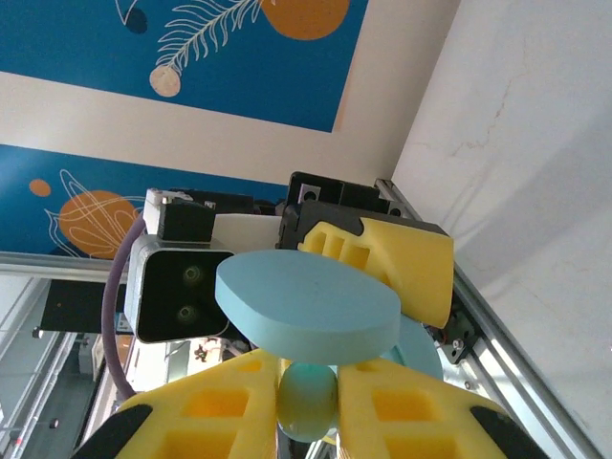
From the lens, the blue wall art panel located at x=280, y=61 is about 638 millimetres away.
